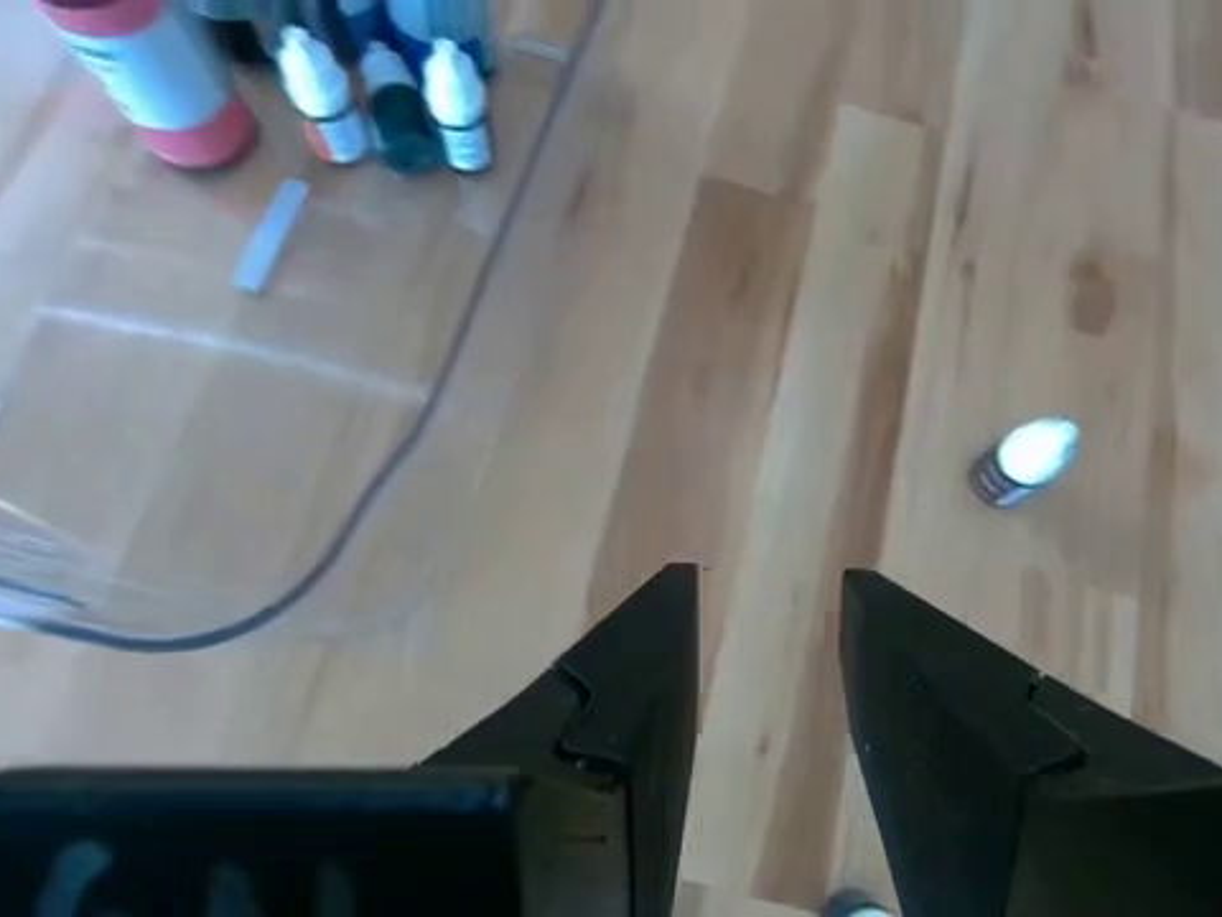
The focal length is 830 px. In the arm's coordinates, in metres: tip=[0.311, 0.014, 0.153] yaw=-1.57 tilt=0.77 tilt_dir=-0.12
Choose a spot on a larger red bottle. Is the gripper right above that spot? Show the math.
Larger red bottle: at (138, 42)
Spot straight below the gripper: (691, 731)
Offset right in the image ≈ -0.165 m
Offset up in the image ≈ 0.178 m
Image right, in the arm's axes = (cos(yaw), sin(yaw)) = (cos(-1.57), sin(-1.57)) = (0.001, -1.000)
Image up, in the arm's axes = (-sin(yaw), cos(yaw)) = (1.000, 0.001)
Move = offset right · image right + offset up · image up = -0.165 · (0.001, -1.000) + 0.178 · (1.000, 0.001) = (0.178, 0.165) m
New position = tip + move = (0.311, 0.014) + (0.178, 0.165) = (0.489, 0.179) m
Distance to move = √(0.178² + 0.165²) = 0.243 m
Lined up (within 0.02 m)? 0.243 ≥ 0.02, so no
